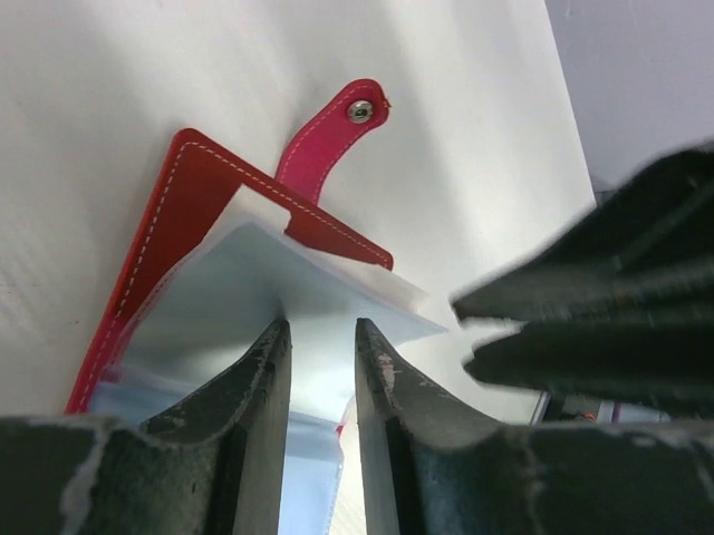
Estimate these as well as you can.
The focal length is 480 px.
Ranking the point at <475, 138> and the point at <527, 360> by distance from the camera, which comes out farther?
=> the point at <475, 138>
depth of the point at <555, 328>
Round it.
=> 5 inches
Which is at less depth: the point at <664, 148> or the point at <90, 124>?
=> the point at <90, 124>
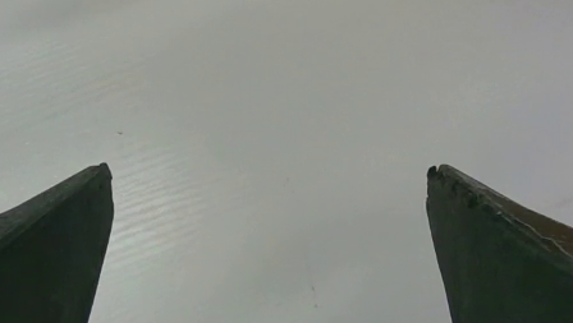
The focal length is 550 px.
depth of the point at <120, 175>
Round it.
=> 12 inches
